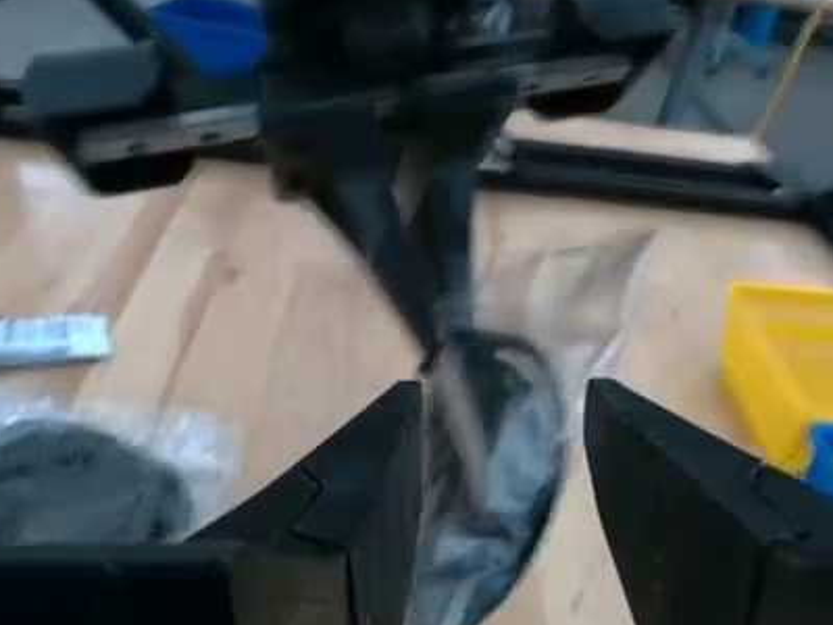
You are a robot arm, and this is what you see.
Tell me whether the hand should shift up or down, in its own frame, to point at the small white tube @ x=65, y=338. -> Down.
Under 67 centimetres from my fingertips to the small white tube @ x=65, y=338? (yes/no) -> Yes.
